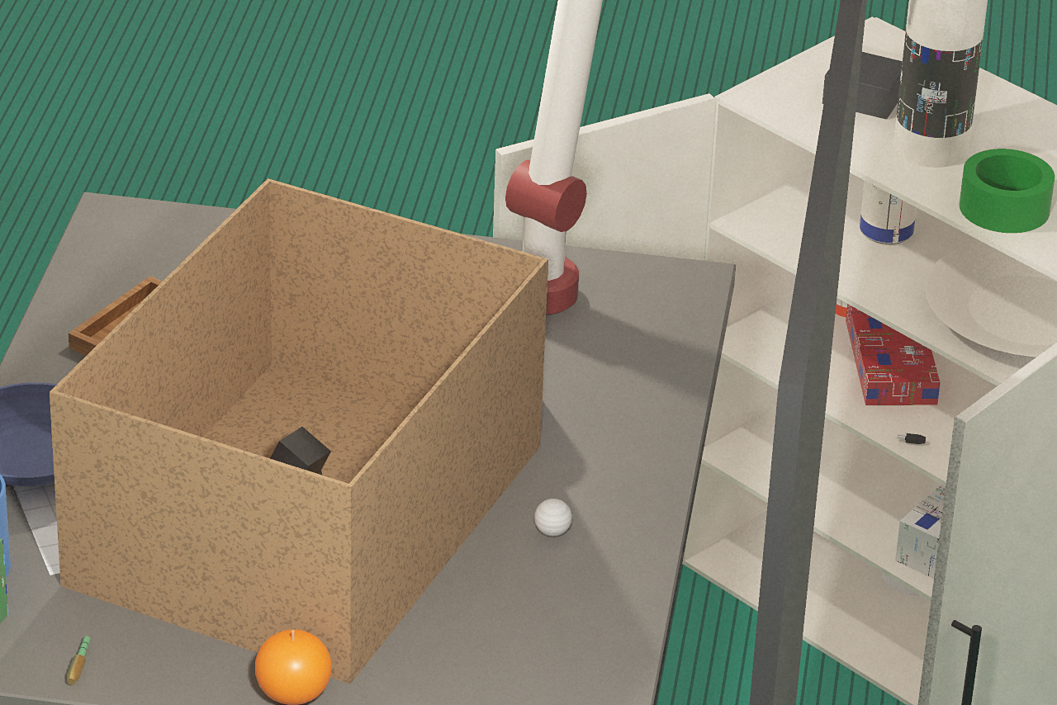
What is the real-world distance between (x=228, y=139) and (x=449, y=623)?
2.299m

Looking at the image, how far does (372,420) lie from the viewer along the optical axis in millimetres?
3404

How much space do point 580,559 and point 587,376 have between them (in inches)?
11.66

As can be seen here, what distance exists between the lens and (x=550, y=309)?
3.560 meters

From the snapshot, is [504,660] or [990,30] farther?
[990,30]

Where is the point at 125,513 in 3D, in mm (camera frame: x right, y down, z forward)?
(-360, 144, 3094)

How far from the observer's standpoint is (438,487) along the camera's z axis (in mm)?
3154

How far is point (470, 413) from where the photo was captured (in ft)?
10.420

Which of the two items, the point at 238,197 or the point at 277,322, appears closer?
the point at 277,322

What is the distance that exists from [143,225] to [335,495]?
0.796m

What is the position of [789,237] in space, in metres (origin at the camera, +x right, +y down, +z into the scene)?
(0.316, -0.140, 4.195)

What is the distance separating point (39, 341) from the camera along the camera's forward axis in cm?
350.1

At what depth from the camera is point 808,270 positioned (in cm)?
286.2

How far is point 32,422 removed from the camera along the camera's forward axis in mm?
3374

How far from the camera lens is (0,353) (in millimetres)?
4862

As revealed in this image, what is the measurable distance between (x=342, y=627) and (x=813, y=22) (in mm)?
2842

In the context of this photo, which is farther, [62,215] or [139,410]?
[62,215]

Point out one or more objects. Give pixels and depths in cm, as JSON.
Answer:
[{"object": "block", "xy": [301, 451], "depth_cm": 325.3}]
